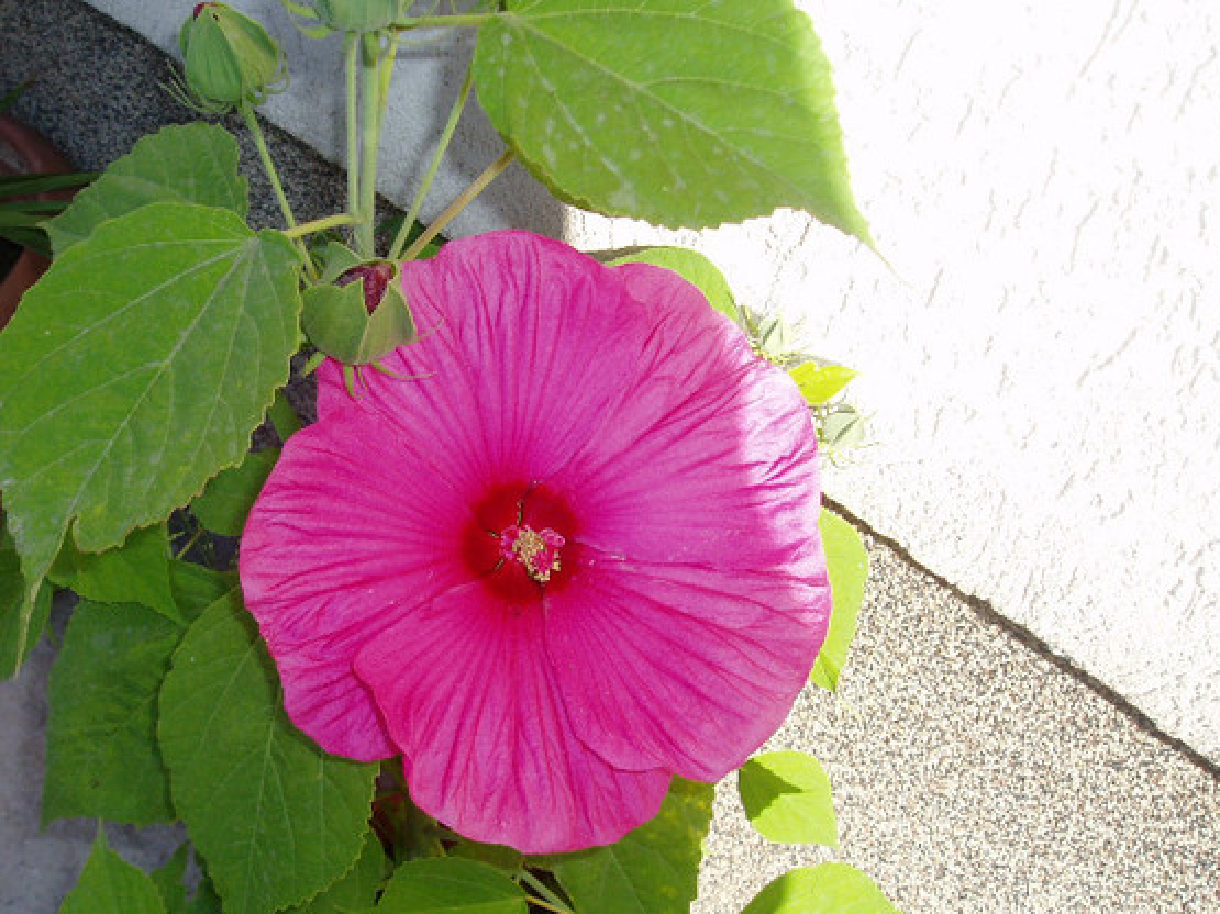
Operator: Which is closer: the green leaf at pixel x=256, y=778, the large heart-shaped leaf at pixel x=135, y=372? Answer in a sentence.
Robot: The large heart-shaped leaf is closer to the camera.
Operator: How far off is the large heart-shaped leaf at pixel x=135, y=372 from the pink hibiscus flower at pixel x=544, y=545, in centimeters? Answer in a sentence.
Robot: That's roughly 16.6 cm.
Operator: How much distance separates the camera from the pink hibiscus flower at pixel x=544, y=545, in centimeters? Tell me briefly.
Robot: Close to 61.4 cm.
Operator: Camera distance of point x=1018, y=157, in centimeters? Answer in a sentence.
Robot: It's roughly 70.2 cm from the lens.
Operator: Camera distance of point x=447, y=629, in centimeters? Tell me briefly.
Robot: Somewhere near 58.8 cm.
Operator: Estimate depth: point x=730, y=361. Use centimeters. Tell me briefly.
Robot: Roughly 58.5 cm from the viewpoint.
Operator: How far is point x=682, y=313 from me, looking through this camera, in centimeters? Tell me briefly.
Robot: 58.8 cm, roughly.
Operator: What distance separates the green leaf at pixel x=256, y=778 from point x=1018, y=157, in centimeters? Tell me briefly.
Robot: roughly 41.6 cm
